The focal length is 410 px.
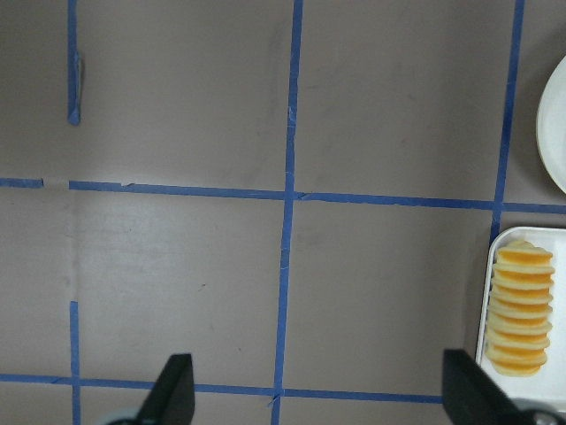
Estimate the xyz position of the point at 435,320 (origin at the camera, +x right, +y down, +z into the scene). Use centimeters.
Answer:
(17.9, 12.7, 48.8)

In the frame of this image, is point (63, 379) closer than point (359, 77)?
No

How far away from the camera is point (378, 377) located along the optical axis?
498 millimetres

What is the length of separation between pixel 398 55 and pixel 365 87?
0.158 ft

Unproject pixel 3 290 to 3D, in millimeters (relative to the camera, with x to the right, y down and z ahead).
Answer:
(-333, 93, 484)

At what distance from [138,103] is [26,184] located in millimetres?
159

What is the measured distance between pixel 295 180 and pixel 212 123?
11.2 centimetres

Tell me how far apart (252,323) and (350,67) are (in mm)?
313

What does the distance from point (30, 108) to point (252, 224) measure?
0.28 m

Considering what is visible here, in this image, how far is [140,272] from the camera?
0.48 metres

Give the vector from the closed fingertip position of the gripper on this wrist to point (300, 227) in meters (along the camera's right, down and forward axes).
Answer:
(0.006, -0.041, 0.313)

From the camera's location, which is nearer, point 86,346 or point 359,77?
point 359,77

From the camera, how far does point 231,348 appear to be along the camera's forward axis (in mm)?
494

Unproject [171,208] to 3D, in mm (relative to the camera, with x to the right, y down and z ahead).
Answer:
(-130, -5, 470)

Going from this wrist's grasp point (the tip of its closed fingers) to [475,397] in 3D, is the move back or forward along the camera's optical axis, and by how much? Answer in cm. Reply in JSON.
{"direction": "back", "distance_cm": 4.1}

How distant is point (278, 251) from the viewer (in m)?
0.48

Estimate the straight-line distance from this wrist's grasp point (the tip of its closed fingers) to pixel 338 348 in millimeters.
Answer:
353

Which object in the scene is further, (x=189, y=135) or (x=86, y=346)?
(x=86, y=346)

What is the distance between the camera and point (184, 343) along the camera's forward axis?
0.49 metres

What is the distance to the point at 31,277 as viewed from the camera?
481 millimetres

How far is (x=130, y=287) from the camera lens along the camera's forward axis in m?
0.48

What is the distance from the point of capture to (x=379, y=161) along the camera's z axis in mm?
462

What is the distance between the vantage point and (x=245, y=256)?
478 mm

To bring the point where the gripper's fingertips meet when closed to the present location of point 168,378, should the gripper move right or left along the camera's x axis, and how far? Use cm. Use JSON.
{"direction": "left", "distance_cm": 4.8}

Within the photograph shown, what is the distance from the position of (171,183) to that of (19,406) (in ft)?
1.12
